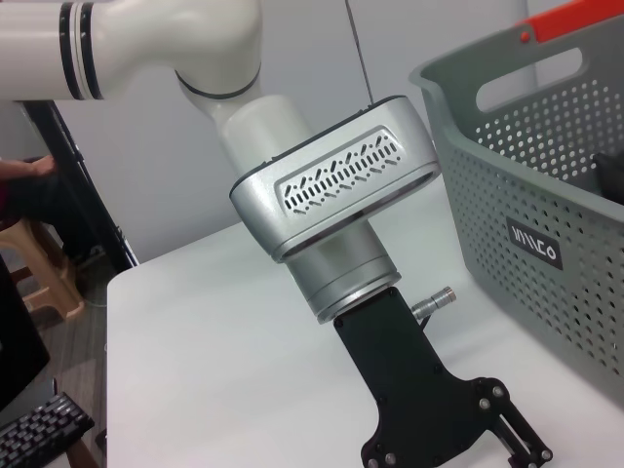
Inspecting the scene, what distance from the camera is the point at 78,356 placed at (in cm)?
202.6

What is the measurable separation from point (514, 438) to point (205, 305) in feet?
1.290

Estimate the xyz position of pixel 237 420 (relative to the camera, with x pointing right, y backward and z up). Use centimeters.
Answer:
(-6.5, -48.0, -14.8)

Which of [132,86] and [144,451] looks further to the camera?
[132,86]

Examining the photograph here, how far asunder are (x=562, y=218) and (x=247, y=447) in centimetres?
28.0

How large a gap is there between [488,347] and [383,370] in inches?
6.25

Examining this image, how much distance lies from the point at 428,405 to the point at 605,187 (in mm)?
348

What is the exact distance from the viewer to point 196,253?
0.776 meters

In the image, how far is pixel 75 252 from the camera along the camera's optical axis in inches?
98.10

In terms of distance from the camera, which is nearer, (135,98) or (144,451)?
(144,451)

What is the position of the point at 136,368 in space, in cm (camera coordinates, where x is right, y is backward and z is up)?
(-17.9, -58.9, -12.9)

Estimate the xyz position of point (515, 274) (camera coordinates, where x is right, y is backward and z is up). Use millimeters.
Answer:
(145, -437, -27)

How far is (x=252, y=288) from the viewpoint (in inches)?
25.70

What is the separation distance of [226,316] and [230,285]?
0.062 m

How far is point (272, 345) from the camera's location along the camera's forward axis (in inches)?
21.70

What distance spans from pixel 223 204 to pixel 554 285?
0.545 meters

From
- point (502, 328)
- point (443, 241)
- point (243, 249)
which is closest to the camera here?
point (502, 328)

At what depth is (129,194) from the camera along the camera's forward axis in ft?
2.647

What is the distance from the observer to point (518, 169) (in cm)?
36.6

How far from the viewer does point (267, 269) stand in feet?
2.226

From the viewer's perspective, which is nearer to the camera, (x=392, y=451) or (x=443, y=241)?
(x=392, y=451)

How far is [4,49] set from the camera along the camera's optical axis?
341mm

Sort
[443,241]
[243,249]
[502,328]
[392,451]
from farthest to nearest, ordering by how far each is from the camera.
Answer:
[243,249], [443,241], [502,328], [392,451]
